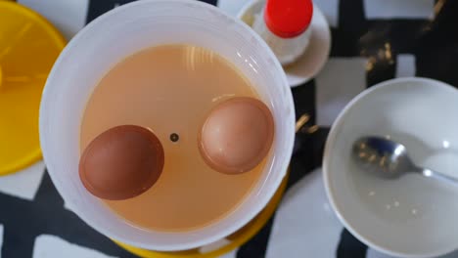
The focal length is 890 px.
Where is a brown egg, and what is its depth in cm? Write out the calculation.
Position in the image: (121, 162)
Edge pixels: (82, 182), (160, 144)
Apparent span = √((160 − 82)² + (182 − 144)²) = 87 px
True span ≈ 5.5 cm
Distance from the camera = focal length × true span ÷ apparent span = 890 × 5.5 ÷ 87 = 56.3 cm
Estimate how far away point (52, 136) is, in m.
0.59
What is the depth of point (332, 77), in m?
0.65
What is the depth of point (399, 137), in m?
0.64
